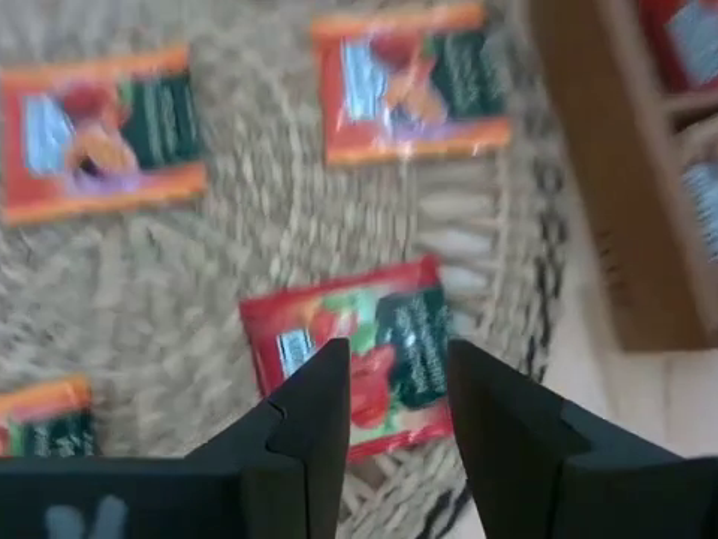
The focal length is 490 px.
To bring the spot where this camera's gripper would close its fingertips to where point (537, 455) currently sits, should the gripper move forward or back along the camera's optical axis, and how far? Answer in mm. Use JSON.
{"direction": "back", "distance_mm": 45}

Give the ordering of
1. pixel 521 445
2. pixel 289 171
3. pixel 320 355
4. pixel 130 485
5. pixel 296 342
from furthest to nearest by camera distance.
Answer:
1. pixel 289 171
2. pixel 296 342
3. pixel 320 355
4. pixel 521 445
5. pixel 130 485

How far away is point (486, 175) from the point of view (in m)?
0.202

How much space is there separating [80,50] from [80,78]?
0.71 inches

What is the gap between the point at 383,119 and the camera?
200 millimetres

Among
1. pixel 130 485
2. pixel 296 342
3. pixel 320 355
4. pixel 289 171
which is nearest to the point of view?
pixel 130 485

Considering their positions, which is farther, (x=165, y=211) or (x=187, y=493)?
(x=165, y=211)

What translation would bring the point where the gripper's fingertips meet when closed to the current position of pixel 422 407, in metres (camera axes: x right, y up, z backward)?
(0.014, -0.031, -0.068)

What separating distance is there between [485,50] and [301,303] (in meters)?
0.136

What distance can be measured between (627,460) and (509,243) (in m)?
0.147

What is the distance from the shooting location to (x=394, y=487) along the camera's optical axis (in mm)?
173

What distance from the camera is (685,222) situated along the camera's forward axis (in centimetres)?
15.7

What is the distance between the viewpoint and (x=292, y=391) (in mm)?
78

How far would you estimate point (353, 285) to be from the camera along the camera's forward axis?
7.32 inches

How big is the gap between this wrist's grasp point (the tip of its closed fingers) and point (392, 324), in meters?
0.073

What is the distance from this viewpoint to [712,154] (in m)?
0.166

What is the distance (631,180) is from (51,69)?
231 millimetres

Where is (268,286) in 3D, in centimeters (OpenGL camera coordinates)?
(-3.5, -0.7, -18.7)

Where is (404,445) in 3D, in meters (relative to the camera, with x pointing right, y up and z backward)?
(0.016, -0.063, -0.175)

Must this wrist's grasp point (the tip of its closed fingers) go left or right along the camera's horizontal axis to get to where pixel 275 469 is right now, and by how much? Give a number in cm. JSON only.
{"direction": "left", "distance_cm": 1.8}

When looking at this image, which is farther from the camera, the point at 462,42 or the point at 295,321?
the point at 462,42

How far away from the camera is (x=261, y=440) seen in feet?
0.205

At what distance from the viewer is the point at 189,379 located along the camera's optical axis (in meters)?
0.177

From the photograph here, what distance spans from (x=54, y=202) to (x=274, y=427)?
0.161 meters

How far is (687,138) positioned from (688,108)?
0.011 metres

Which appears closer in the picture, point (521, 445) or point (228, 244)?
point (521, 445)

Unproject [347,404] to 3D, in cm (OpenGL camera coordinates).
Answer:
(-0.2, -2.5, -8.9)
